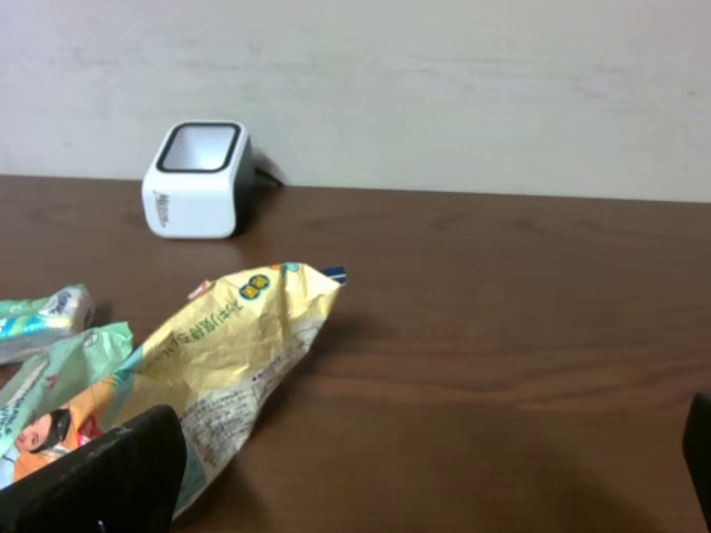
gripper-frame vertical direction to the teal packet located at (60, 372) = Down.
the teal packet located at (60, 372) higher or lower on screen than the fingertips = Higher.
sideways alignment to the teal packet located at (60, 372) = 0.205 m to the left.
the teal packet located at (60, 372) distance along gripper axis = 0.151 m.
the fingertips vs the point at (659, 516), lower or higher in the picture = Higher.
